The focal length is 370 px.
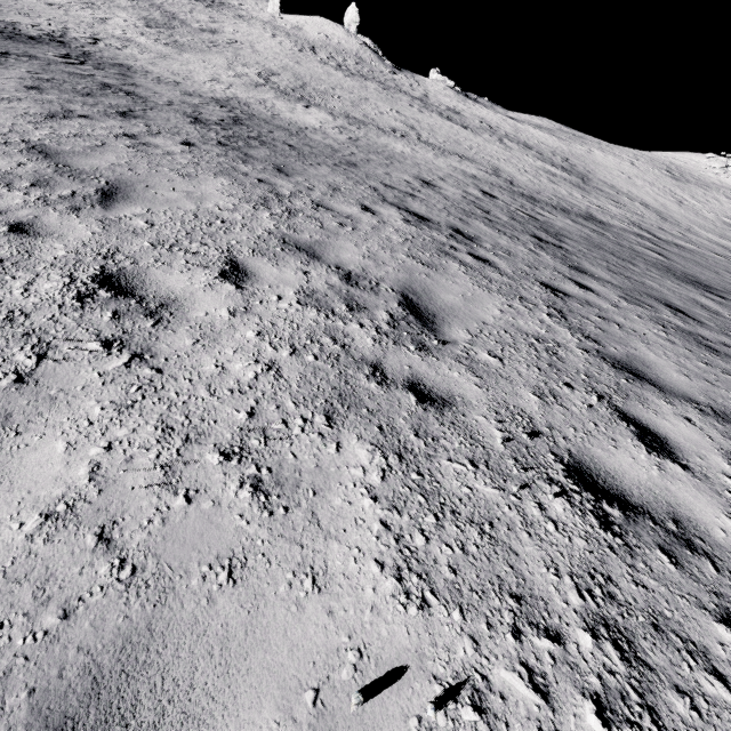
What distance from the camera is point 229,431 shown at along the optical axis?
2211 mm

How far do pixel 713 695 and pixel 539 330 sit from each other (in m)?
3.31

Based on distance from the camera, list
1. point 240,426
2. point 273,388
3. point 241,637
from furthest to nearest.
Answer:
point 273,388 → point 240,426 → point 241,637

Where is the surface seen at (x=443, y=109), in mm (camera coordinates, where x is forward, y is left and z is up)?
(34031, -7285, 23875)

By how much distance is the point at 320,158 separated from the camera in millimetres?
10500

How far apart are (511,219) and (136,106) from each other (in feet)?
34.3

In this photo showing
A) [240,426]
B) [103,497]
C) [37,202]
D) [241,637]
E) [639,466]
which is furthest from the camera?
[37,202]

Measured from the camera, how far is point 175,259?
3.70 m

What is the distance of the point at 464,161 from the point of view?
19703 millimetres

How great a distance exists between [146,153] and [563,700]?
8.39m

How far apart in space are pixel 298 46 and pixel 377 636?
52867 millimetres

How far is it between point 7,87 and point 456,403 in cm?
1132

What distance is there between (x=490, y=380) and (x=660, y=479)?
141 centimetres

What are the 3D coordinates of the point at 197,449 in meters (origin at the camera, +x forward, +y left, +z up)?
(2.07, 0.95, -0.48)

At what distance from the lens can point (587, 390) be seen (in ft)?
11.5

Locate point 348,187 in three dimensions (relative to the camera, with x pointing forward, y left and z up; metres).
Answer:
(8.21, 0.37, 3.99)

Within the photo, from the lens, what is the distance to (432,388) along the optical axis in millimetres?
2971

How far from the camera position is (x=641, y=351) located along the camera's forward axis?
4.55 metres

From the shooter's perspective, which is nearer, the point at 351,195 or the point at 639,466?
the point at 639,466

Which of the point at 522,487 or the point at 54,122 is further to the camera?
the point at 54,122

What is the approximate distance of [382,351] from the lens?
323cm

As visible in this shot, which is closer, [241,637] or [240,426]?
[241,637]

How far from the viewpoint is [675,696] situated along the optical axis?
64.1 inches
